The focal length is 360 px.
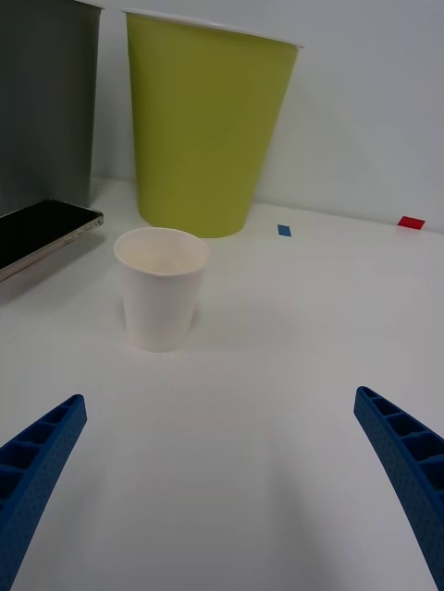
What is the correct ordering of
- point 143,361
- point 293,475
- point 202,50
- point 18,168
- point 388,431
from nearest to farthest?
point 388,431 < point 293,475 < point 143,361 < point 202,50 < point 18,168

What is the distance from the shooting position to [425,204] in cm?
61.9

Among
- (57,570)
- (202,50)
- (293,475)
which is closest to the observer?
(57,570)

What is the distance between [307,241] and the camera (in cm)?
52.7

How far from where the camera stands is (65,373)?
0.266 meters

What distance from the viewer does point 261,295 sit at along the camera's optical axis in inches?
15.48

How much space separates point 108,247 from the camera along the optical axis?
1.396 ft

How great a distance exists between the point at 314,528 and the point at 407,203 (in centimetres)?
57.3

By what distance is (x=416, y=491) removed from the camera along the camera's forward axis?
0.095 metres

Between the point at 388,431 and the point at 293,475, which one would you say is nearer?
the point at 388,431

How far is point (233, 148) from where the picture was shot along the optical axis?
415 millimetres

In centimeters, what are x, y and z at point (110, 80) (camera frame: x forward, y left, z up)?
(52.9, 16.2, 31.8)

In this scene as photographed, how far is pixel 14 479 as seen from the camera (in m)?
0.098

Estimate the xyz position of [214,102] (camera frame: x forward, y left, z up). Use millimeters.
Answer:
(375, 7, 201)

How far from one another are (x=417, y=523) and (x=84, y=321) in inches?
11.04

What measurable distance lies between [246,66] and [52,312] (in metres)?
0.300

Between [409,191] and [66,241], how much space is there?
546mm

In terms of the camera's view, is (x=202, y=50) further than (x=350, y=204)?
No

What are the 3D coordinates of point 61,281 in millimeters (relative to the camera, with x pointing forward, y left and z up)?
(356, 157, 15)

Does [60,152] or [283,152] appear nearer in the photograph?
[60,152]

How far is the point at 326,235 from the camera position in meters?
0.557

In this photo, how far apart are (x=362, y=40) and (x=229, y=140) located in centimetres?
26.2

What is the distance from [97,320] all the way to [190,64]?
0.863 feet
